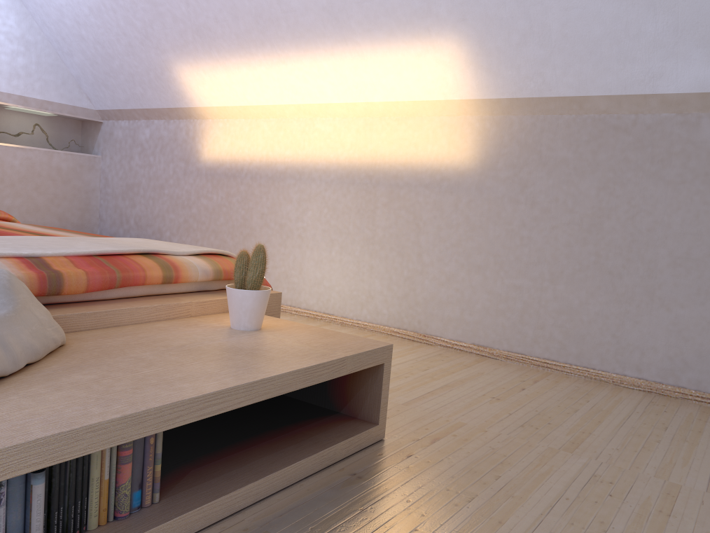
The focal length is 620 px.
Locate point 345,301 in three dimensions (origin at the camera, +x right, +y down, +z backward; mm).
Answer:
(-57, 211, -3736)

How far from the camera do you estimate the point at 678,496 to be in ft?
5.64

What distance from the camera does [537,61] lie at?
2.85m

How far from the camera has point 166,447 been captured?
162 cm

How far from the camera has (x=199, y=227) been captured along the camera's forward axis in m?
4.43

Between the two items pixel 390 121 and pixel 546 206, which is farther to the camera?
pixel 390 121

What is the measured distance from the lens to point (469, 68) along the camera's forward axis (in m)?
3.04

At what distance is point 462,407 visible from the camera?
92.1 inches

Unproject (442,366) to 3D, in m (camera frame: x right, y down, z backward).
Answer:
(0.41, 0.47, -2.94)

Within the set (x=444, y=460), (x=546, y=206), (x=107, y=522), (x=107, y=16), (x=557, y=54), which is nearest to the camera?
(x=107, y=522)

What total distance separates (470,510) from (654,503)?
20.9 inches

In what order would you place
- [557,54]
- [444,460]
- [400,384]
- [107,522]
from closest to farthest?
[107,522] → [444,460] → [400,384] → [557,54]

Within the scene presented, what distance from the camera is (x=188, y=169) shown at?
4478 millimetres

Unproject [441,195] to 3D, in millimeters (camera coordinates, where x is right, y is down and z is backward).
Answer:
(467, -386, -3356)

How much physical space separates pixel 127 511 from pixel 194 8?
3153 millimetres

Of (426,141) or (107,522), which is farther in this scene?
(426,141)

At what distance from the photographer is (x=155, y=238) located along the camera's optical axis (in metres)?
4.71

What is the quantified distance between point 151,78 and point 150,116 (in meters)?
0.41

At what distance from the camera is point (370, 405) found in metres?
1.93

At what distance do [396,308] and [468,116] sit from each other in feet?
3.68

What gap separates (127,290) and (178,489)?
82 centimetres

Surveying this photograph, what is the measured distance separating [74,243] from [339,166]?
1876 millimetres
